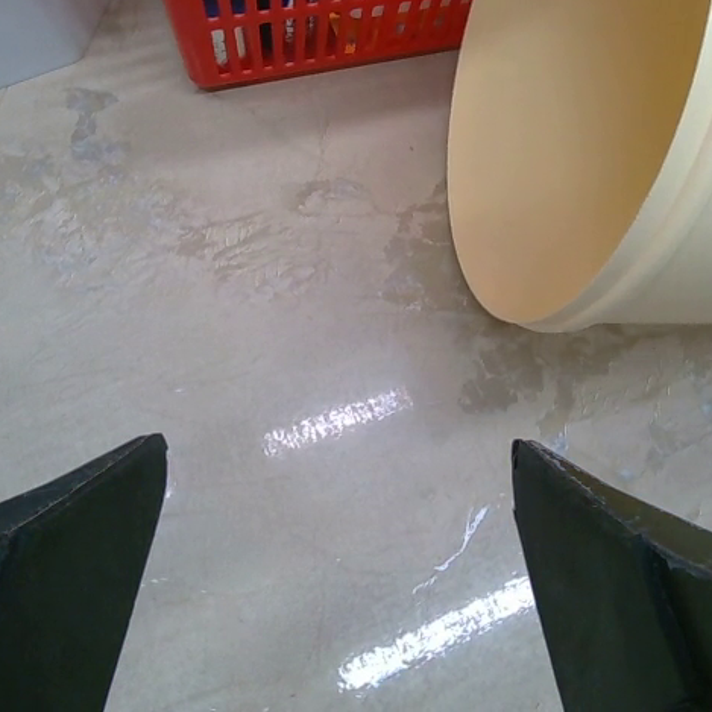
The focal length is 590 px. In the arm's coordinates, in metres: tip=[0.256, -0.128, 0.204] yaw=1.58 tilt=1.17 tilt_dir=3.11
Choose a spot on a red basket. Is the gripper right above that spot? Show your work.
Red basket: pixel (243, 32)
Where the gripper would land: (309, 507)
Error right in the picture ≈ -0.052 m
Error up in the picture ≈ 0.268 m
Picture right, in the arm's axes = (cos(yaw), sin(yaw)) = (cos(1.58), sin(1.58)) = (-0.009, 1.000)
Picture up, in the arm's axes = (-sin(yaw), cos(yaw)) = (-1.000, -0.009)
Move = error right · picture right + error up · picture up = -0.052 · (-0.009, 1.000) + 0.268 · (-1.000, -0.009) = (-0.268, -0.054) m
Target = tip + move = (0.256, -0.128) + (-0.268, -0.054) = (-0.012, -0.182) m
Distance to move = √((-0.268)² + (-0.054)²) = 0.273 m
Lined up (within 0.02 m)? 0.273 ≥ 0.02, so no
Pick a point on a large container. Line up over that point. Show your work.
Large container: pixel (570, 113)
Where the gripper would land: (309, 507)
Error right in the picture ≈ 0.126 m
Error up in the picture ≈ 0.194 m
Picture right, in the arm's axes = (cos(yaw), sin(yaw)) = (cos(1.58), sin(1.58)) = (-0.009, 1.000)
Picture up, in the arm's axes = (-sin(yaw), cos(yaw)) = (-1.000, -0.009)
Move = error right · picture right + error up · picture up = 0.126 · (-0.009, 1.000) + 0.194 · (-1.000, -0.009) = (-0.195, 0.124) m
Target = tip + move = (0.256, -0.128) + (-0.195, 0.124) = (0.061, -0.004) m
Distance to move = √((-0.195)² + 0.124²) = 0.231 m
Lined up before moving (within 0.02 m)? 0.231 ≥ 0.02, so no
